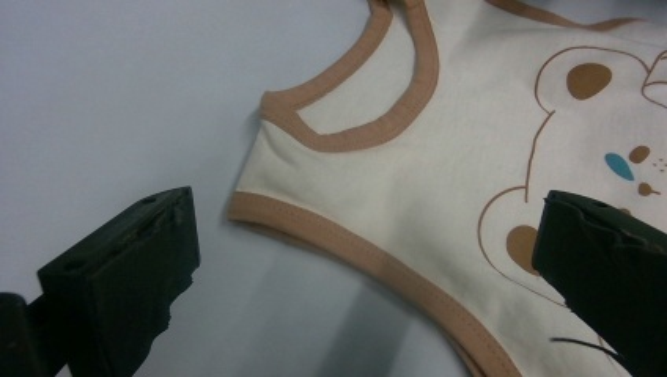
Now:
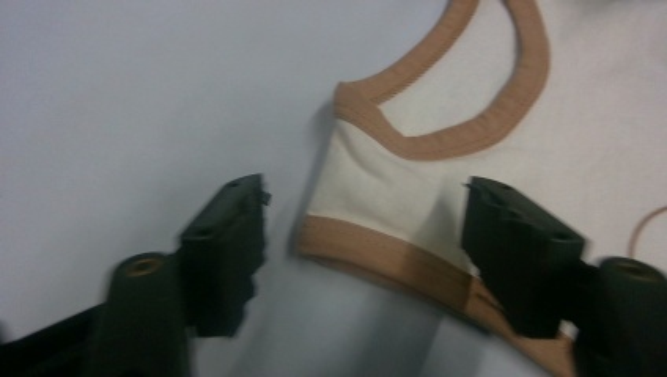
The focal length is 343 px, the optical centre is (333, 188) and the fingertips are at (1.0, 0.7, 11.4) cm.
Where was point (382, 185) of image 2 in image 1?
[293, 169]
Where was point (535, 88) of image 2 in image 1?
[424, 99]
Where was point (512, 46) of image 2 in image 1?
[411, 65]
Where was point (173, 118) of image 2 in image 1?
[131, 120]
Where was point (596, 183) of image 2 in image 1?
[463, 170]
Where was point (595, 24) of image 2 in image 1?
[477, 50]
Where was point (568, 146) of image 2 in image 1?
[444, 143]
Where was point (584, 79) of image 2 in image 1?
[463, 92]
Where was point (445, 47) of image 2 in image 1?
[358, 65]
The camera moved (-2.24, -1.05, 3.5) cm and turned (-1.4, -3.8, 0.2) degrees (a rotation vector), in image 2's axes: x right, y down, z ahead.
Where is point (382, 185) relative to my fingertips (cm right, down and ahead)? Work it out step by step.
In image 1: (293, 169)
Lens distortion: small
Without the rotation = (293, 169) rotated by (1.4, 3.8, -0.2) degrees = (316, 161)
Disparity in x = 316 - 382 = -66 px
Pixels from centre = 316 - 333 = -17 px
Depth = (focal length × move right - pixels from centre × move ahead) / disparity = (343 × (-2.24) - (-17) × 3.5) / (-66) = (-768.32 - (-59.5)) / (-66) = -708.82 / (-66) = 10.7 cm
Right of the camera = (x - centre x) × depth / focal length = (382 - 333) × 10.7 / 343 = 1.5 cm
Down from the camera = (y - centre y) × depth / focal length = (185 - 188) × 10.7 / 343 = -0.1 cm
Offset = (right, down, depth) - fingertips = (1.5, -0.1, 10.7) - (1.0, 0.7, 11.4) = (0.5, -0.8, -0.7) cm
Is that point where the fingertips would close? maybe
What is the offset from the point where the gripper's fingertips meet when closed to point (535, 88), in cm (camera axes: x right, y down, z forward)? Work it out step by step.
In image 1: (424, 99)
Lens distortion: small
Without the rotation = (424, 99) rotated by (1.4, 3.8, -0.2) degrees = (449, 88)
Disparity in x = 449 - 535 = -86 px
Pixels from centre = 449 - 333 = 116 px
Depth = (focal length × move right - pixels from centre × move ahead) / disparity = (343 × (-2.24) - 116 × 3.5) / (-86) = (-768.32 - 406) / (-86) = -1174.32 / (-86) = 13.7 cm
Right of the camera = (x - centre x) × depth / focal length = (535 - 333) × 13.7 / 343 = 8.1 cm
Down from the camera = (y - centre y) × depth / focal length = (88 - 188) × 13.7 / 343 = -4.0 cm
Offset = (right, down, depth) - fingertips = (8.1, -4.0, 13.7) - (1.0, 0.7, 11.4) = (7.1, -4.7, 2.3) cm
Is that point where the fingertips would close? no
